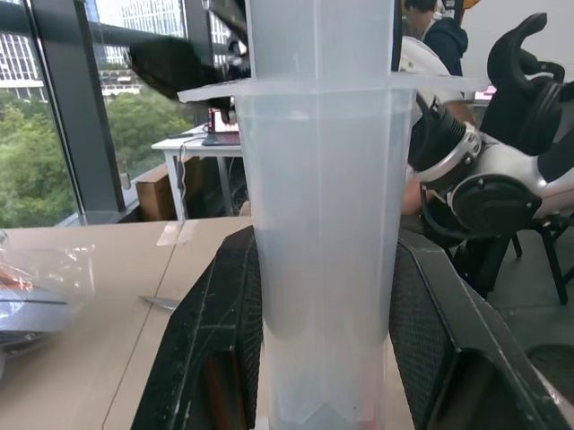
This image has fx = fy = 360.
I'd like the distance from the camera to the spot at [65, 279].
about 0.358 metres
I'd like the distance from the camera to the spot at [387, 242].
about 0.076 metres
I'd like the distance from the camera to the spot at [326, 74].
about 0.065 metres
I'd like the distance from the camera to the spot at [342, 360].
about 0.087 metres
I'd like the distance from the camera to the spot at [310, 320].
about 0.083 metres
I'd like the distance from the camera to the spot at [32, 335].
about 0.322 metres
